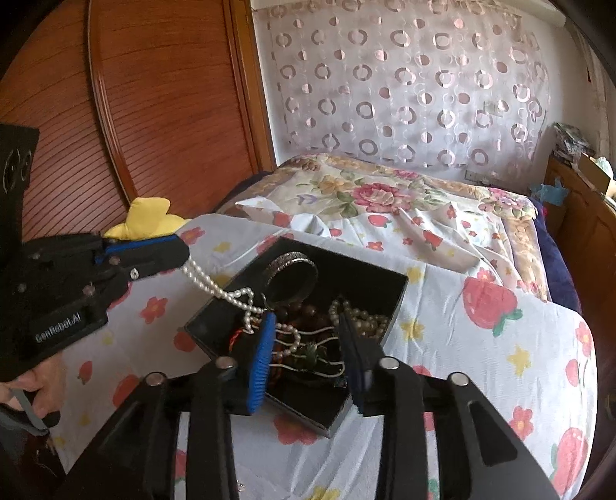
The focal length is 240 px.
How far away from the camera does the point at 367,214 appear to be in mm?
833

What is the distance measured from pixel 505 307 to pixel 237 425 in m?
0.29

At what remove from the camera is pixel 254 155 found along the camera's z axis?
3.844 ft

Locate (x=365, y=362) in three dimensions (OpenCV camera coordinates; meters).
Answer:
(0.021, 0.037, 0.079)

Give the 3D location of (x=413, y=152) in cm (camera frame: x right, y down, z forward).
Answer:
(84.5, -85.1, 161.7)

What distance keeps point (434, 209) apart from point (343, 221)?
1.241 feet

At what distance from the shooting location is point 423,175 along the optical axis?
1.07 metres

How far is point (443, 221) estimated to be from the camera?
74.2cm

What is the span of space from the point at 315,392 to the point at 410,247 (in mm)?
615

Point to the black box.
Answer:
(395, 303)

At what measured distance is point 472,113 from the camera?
3.813 feet

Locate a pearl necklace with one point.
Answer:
(215,286)

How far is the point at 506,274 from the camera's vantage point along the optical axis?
1.600 ft

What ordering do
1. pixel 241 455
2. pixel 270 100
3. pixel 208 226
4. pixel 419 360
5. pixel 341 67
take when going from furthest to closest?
pixel 270 100 → pixel 341 67 → pixel 208 226 → pixel 419 360 → pixel 241 455

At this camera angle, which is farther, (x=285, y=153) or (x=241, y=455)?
(x=285, y=153)

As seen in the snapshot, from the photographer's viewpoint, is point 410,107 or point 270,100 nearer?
point 410,107

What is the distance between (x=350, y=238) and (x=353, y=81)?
1.49 metres

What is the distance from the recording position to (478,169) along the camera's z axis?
140.8 centimetres

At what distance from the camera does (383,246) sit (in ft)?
2.29
